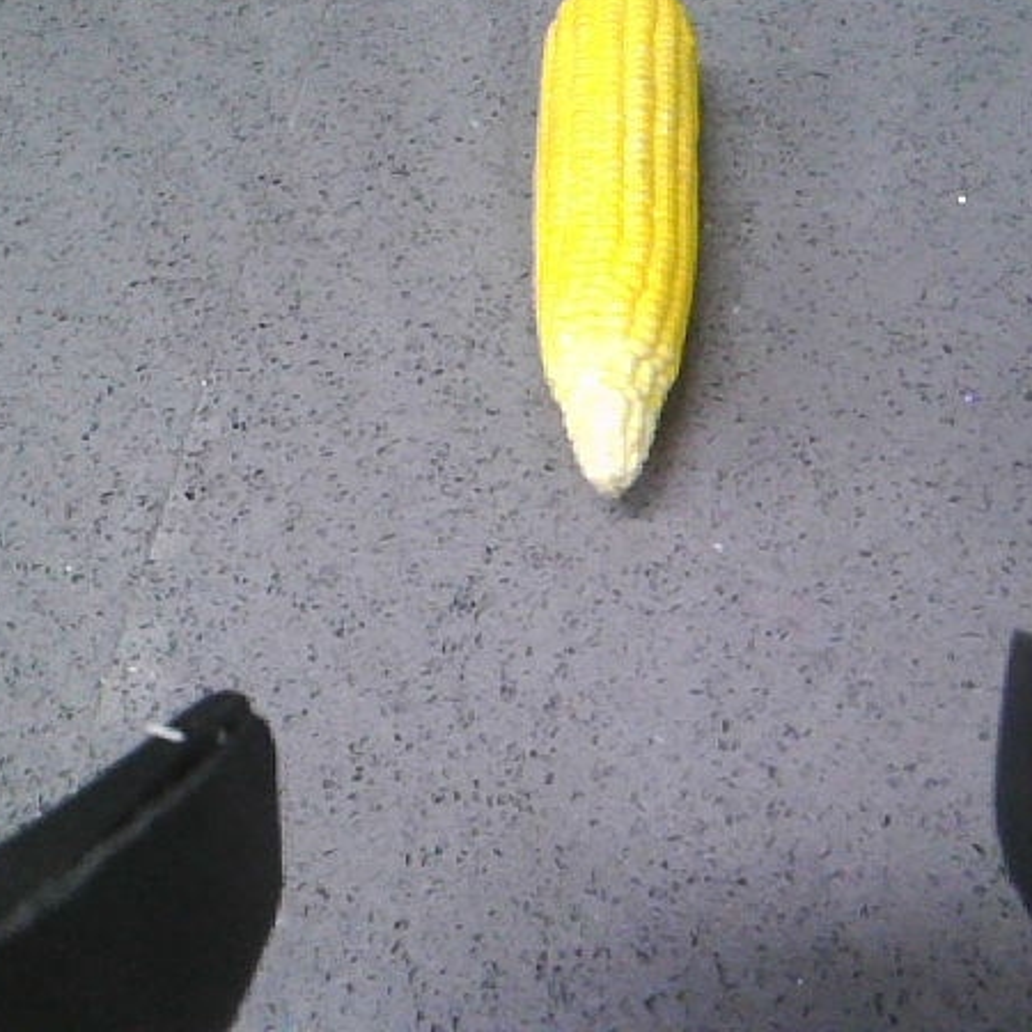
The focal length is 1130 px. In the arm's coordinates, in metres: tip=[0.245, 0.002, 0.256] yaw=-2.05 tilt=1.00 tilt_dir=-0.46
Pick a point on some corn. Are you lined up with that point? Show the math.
Corn: at (618, 102)
Going straight down, the gripper lands: below the picture
Gap right in the picture: about -0.008 m
Gap up in the picture: about 0.234 m
Picture right, in the arm's axes = (cos(yaw), sin(yaw)) = (cos(-2.05), sin(-2.05)) = (-0.461, -0.887)
Picture up, in the arm's axes = (-sin(yaw), cos(yaw)) = (0.887, -0.461)
Move = gap right * picture right + gap up * picture up = -0.008 * (-0.461, -0.887) + 0.234 * (0.887, -0.461) = (0.211, -0.101) m
Goal = tip + move = (0.245, 0.002) + (0.211, -0.101) = (0.456, -0.099) m
Distance to move = sqrt(0.211^2 + (-0.101)^2) = 0.234 m
Lined up (within 0.02 m)? 0.234 >= 0.02, so no
